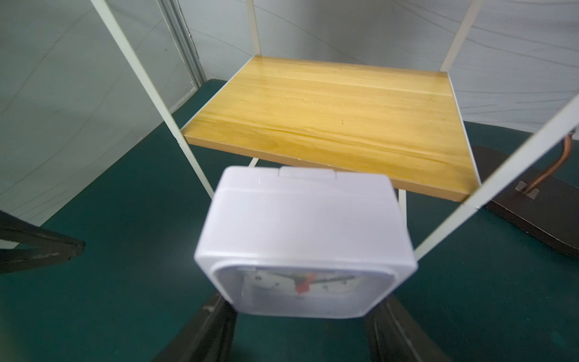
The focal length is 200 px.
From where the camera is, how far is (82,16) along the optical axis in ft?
1.219

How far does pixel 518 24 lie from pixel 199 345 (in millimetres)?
568

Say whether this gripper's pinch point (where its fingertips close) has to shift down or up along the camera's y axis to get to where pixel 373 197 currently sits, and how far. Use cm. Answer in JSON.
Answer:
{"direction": "up", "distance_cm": 4.4}

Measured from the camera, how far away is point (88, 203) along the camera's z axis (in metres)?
0.379

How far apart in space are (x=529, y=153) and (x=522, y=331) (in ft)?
0.829

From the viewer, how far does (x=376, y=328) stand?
8.6 cm

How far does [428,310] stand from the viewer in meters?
0.256

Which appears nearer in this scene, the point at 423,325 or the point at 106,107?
the point at 423,325

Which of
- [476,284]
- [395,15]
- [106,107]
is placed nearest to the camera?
[476,284]

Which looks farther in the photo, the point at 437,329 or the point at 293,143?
the point at 437,329

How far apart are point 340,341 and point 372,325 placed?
0.195 m

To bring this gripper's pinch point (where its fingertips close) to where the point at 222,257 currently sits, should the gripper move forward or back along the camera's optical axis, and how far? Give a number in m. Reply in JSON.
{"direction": "back", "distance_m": 0.038}

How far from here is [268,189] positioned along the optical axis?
0.225ft

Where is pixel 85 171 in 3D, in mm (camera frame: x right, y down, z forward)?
(-447, -9, 428)

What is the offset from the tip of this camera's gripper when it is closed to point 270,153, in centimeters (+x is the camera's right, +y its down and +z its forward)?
(-2.6, -7.1, 9.9)

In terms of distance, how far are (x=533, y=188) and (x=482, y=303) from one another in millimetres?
212

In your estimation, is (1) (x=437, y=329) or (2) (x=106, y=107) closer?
(1) (x=437, y=329)

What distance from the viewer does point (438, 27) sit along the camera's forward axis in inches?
14.87

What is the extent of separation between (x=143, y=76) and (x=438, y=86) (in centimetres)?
31.6

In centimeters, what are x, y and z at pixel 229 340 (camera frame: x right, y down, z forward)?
(-2.9, 6.5, 8.7)

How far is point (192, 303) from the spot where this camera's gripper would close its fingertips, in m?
0.248

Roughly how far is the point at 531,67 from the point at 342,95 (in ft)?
1.339

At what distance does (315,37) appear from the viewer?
1.509 feet

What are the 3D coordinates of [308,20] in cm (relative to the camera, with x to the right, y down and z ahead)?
(2.7, -31.5, 44.1)

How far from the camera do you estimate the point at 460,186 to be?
0.531ft

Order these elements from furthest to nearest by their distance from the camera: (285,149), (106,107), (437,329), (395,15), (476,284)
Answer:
(106,107) → (395,15) → (476,284) → (437,329) → (285,149)

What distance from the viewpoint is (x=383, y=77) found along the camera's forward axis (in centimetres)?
26.5
